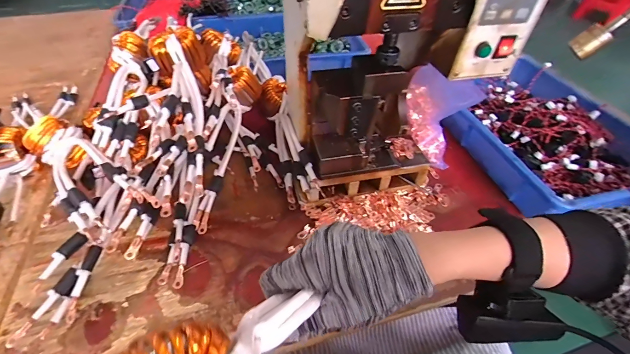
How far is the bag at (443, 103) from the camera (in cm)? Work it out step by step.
Endpoints: (472, 80), (428, 159)
Actual size ~ 17.4 cm
Size in pixels = sqrt((472 - 428)**2 + (159 - 80)**2) = 90 px
Focal length ~ 300 px
Depth = focal length * actual size / size in pixels = 300 * 17.4 / 90 = 58.0 cm
